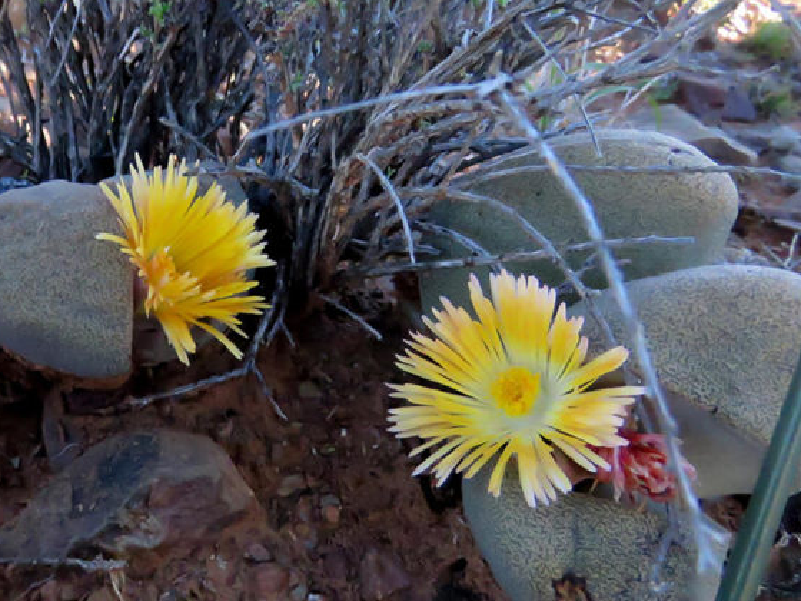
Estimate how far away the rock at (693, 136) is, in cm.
43.1
